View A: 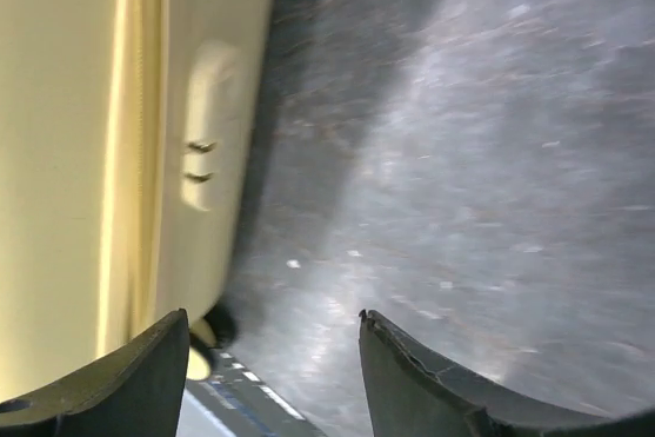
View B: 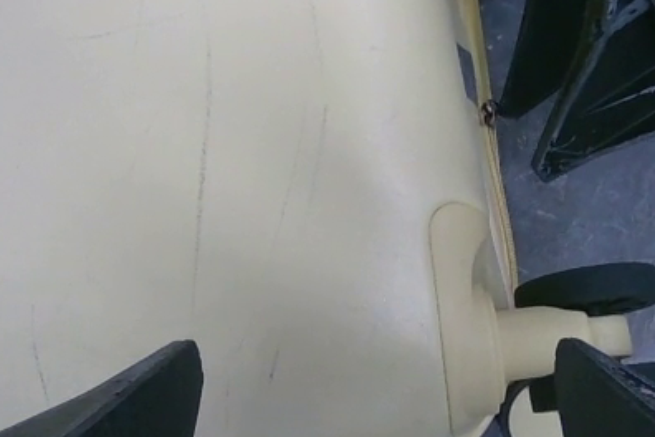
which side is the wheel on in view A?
left

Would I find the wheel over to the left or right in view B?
right

